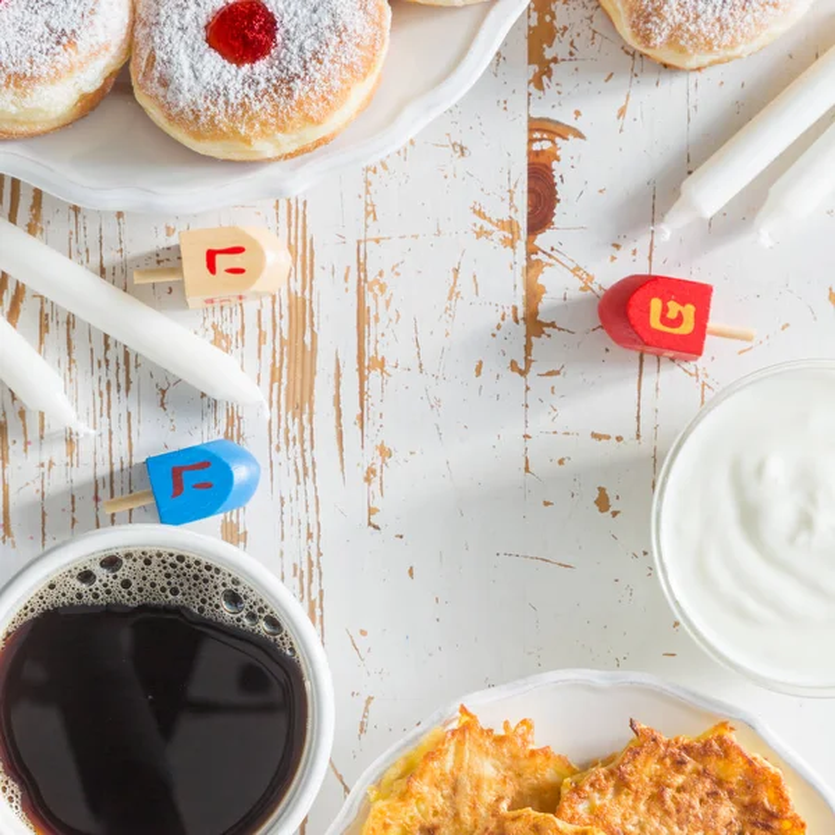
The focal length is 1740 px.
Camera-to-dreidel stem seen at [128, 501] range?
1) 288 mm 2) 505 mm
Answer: 2) 505 mm
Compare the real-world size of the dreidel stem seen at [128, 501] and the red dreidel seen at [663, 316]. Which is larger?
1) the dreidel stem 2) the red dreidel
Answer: 2) the red dreidel
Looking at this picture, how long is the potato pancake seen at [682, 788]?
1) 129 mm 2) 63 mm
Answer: 2) 63 mm
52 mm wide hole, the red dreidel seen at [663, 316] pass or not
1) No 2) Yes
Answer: 2) Yes
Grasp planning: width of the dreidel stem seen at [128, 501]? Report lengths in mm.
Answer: 5 mm
